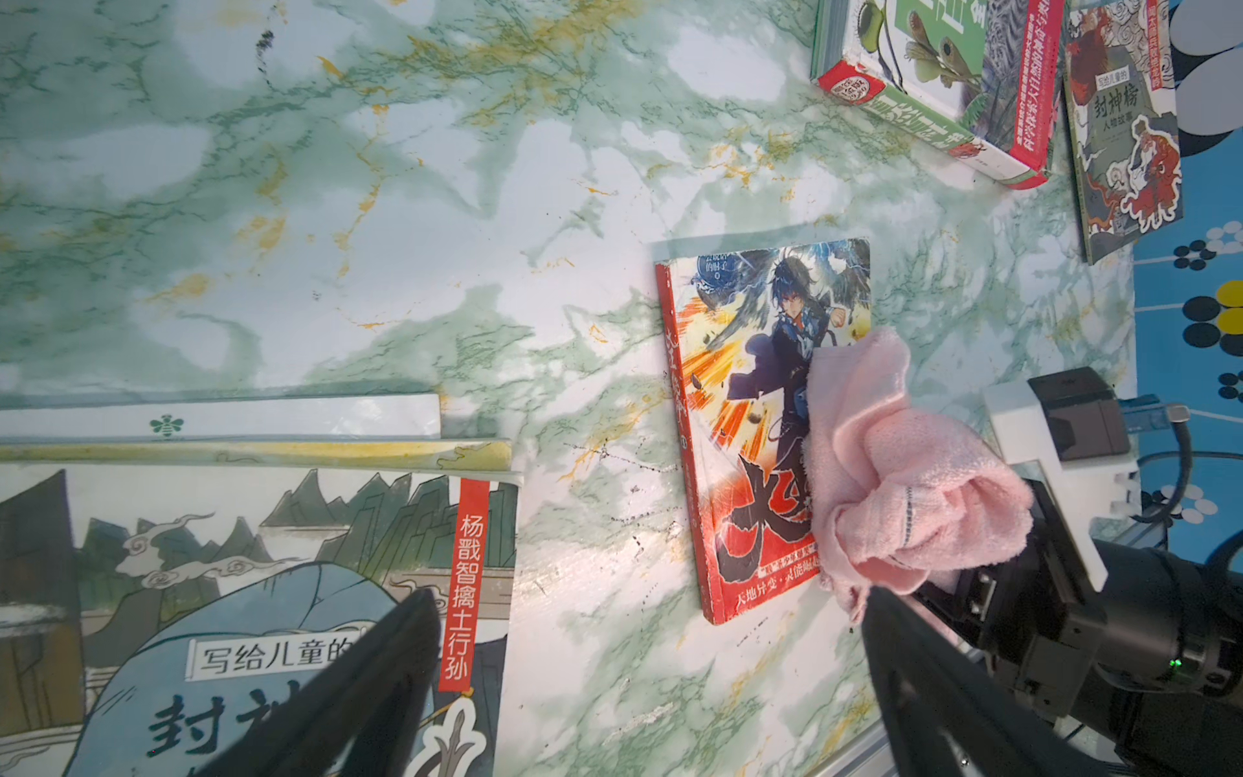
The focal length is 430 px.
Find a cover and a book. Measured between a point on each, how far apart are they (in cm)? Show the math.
Cover: pixel (191, 586), depth ≈ 16.1 cm
Book: pixel (761, 305), depth ≈ 26.9 cm
Gap in the image plane ≈ 26.5 cm
Depth gap = 26.9 - 16.1 = 10.8 cm
Distance = √(gap in the image plane² + depth gap²) = √(26.5² + 10.8²) = 28.6 cm
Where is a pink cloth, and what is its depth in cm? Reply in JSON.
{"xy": [921, 506], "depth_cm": 20.8}
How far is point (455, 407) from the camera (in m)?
0.208
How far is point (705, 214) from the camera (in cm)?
26.3
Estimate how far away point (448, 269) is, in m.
0.204
